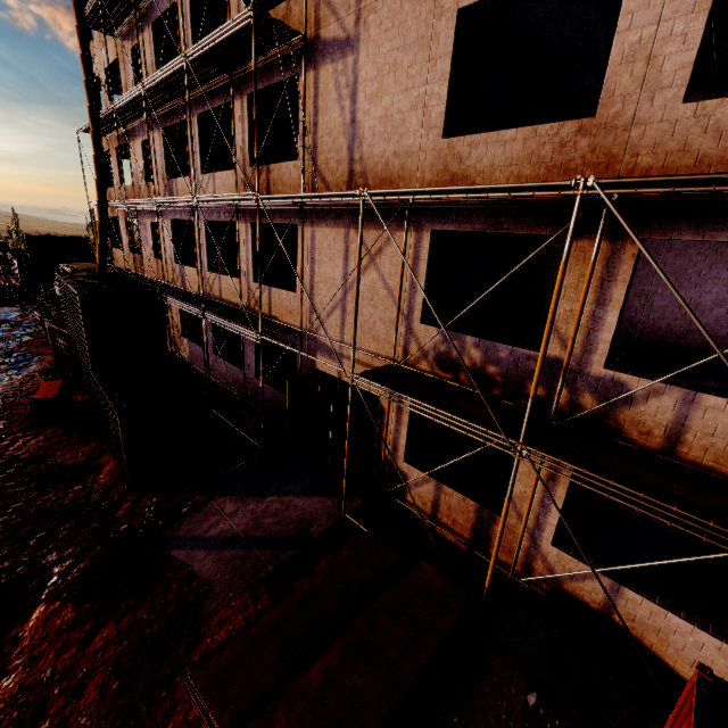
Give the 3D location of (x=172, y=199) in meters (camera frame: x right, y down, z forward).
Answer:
(-7.37, -6.32, 14.00)

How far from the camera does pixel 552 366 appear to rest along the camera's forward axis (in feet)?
23.2

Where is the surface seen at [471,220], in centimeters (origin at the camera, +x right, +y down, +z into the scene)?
(225, -302, 763)

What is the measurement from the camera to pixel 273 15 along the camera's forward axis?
1059 centimetres

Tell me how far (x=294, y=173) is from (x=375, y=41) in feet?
13.4

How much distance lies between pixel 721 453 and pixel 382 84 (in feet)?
32.2

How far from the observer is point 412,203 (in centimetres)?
825

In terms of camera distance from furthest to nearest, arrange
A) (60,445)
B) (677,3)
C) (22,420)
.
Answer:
(22,420) > (60,445) > (677,3)

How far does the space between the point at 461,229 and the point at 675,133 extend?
3541 millimetres

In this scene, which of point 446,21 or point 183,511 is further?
point 183,511

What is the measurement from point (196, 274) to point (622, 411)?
17.8m

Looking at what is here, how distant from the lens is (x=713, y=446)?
5629 mm

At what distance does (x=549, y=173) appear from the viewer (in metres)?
6.47

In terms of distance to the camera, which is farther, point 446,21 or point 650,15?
point 446,21

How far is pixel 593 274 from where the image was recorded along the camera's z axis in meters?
6.32

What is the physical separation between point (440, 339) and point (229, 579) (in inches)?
286

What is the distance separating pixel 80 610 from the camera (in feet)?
23.7

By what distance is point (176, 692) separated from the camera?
6.14 metres

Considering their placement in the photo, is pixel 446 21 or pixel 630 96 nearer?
pixel 630 96

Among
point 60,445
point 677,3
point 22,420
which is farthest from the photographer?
point 22,420

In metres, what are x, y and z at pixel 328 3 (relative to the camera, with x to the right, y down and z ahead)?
(-0.90, -9.06, 9.16)

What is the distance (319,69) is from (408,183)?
4499 millimetres

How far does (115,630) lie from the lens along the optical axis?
6.94m
